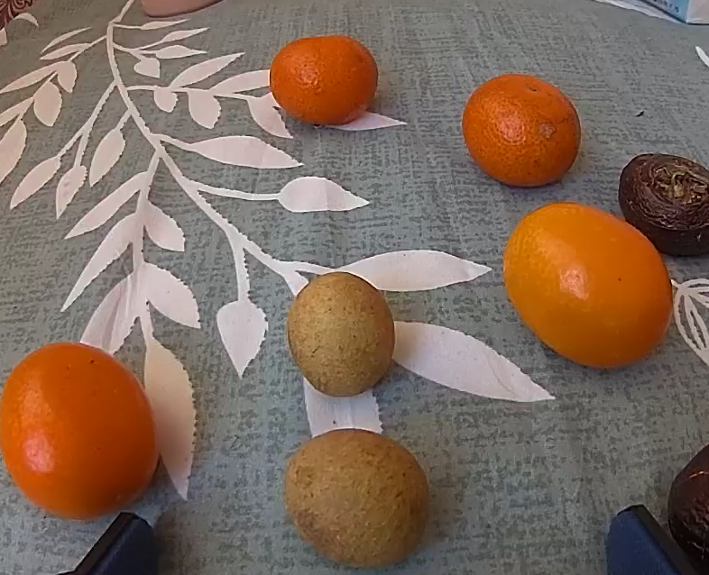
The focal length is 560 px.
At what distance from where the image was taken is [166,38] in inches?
11.09

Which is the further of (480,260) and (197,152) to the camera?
(197,152)

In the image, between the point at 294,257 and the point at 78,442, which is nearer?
the point at 78,442

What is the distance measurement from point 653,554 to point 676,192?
0.367 feet

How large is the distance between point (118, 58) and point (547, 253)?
26.0 cm

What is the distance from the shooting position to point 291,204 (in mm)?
179

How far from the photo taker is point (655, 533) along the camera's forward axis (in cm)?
8.4

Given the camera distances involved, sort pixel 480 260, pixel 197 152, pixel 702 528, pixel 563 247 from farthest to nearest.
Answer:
pixel 197 152, pixel 480 260, pixel 563 247, pixel 702 528

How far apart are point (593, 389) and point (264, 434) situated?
0.081 meters

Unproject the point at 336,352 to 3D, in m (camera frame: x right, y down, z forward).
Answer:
(-0.004, 0.014, 0.119)

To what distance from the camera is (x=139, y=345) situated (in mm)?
147

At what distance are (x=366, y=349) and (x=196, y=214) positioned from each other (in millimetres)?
91

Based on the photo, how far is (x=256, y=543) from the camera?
0.353ft

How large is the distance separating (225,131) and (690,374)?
18.4cm

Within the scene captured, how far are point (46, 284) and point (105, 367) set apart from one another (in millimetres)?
73

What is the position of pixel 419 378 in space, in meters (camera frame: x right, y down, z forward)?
(0.016, 0.022, 0.134)

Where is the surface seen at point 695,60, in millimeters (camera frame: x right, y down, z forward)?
(183, -132, 246)

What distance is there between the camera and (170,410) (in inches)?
5.22

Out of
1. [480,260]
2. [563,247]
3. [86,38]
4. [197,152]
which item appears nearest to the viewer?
[563,247]

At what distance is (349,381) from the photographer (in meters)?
0.122

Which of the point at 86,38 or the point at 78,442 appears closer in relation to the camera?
the point at 78,442

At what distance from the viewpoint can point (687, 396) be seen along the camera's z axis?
12.3 centimetres

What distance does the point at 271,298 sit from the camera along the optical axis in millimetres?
152
